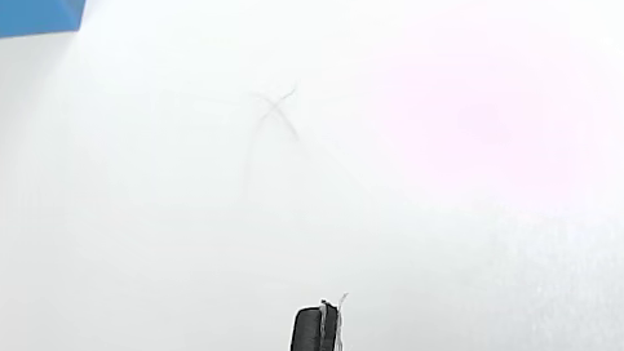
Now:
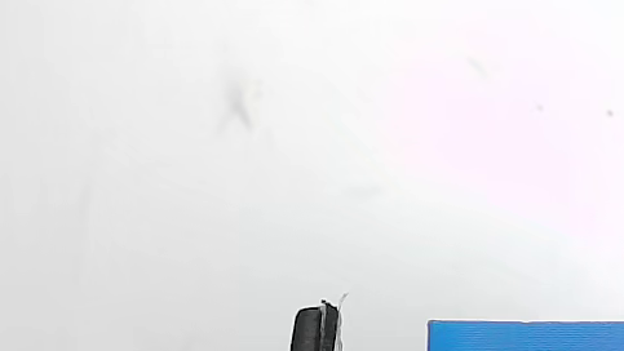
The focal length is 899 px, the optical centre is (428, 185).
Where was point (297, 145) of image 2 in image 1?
out of view
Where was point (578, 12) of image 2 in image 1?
out of view
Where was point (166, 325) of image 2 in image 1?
out of view
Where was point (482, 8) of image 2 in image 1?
out of view
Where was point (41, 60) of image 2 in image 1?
out of view
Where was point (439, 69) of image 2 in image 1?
out of view
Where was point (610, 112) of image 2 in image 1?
out of view
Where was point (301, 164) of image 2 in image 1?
out of view
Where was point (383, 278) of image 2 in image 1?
out of view
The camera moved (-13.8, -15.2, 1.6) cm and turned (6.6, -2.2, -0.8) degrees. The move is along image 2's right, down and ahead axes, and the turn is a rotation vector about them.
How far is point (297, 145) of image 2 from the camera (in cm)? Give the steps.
Match in image 1: out of view, so can't triangulate
Depth ≈ 30.4 cm
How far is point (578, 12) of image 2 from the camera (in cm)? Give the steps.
Match in image 1: out of view, so can't triangulate
Depth ≈ 32.7 cm
